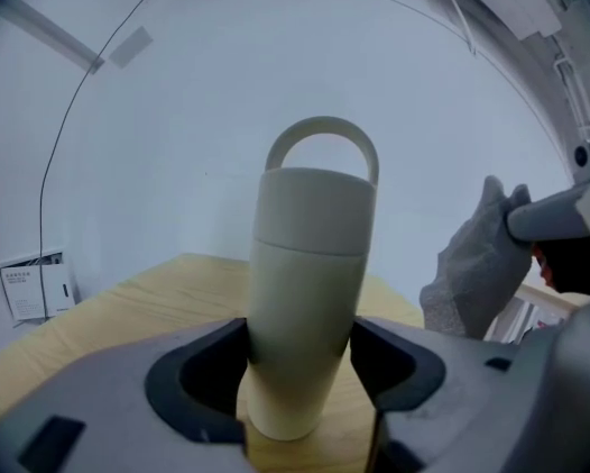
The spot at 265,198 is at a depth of 8 centimetres.
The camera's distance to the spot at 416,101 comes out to 42 centimetres.
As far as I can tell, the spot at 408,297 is 52 centimetres from the camera.
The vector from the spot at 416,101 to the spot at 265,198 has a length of 72 centimetres.
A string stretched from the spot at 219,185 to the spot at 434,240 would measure 73 centimetres.
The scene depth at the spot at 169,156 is 43 centimetres.
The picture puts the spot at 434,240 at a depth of 49 centimetres.
